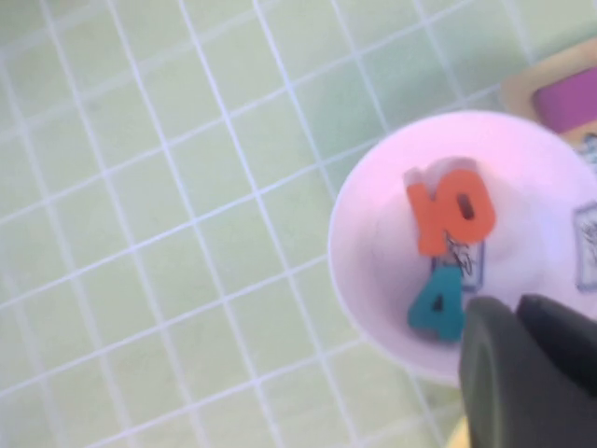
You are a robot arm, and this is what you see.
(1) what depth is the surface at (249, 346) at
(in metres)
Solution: roughly 0.325 m
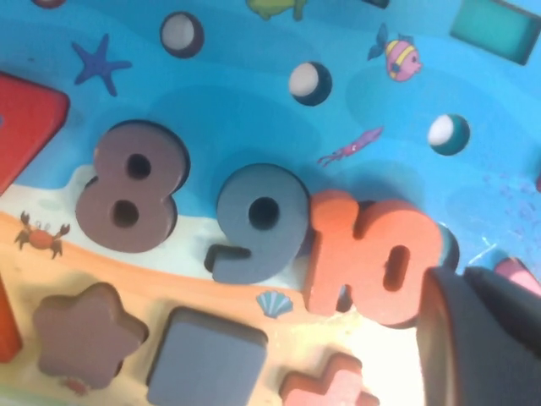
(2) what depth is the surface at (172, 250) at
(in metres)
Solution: roughly 0.167 m
